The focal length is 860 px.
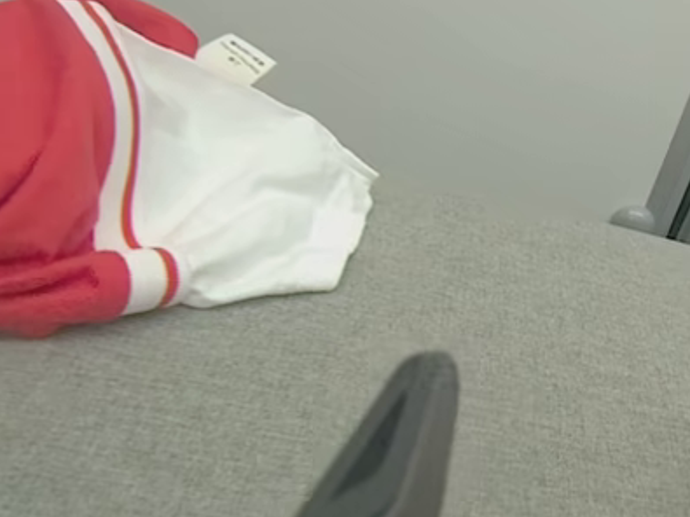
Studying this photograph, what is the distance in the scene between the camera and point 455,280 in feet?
1.18

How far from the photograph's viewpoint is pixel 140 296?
0.30m

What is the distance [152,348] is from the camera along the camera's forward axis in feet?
0.98

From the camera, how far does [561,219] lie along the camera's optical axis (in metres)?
0.42

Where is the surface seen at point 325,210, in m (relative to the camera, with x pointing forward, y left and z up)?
(0.375, 0.006, 0.019)

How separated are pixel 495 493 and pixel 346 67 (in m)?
0.52

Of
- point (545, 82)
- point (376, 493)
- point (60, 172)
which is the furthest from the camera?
point (545, 82)

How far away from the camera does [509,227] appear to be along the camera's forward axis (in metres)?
0.41

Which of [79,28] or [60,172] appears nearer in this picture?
[60,172]

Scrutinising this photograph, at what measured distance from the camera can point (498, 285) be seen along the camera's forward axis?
359 millimetres

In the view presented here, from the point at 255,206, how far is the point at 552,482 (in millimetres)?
157

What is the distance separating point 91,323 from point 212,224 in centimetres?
5.5

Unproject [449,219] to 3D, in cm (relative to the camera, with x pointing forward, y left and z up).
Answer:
(40.5, -4.7, 1.8)

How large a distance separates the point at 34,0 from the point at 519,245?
201 millimetres

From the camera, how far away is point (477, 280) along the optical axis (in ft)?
1.19

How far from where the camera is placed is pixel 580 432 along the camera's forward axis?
11.15 inches

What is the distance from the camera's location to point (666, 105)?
2.225 ft

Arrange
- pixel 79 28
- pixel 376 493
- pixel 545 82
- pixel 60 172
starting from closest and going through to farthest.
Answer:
pixel 376 493 → pixel 60 172 → pixel 79 28 → pixel 545 82

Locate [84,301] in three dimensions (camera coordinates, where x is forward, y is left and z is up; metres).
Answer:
(0.291, 0.073, -0.013)

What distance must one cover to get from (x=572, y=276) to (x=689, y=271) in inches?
2.67

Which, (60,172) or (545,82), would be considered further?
(545,82)

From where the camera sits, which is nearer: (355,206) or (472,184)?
(355,206)

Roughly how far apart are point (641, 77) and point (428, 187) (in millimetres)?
330
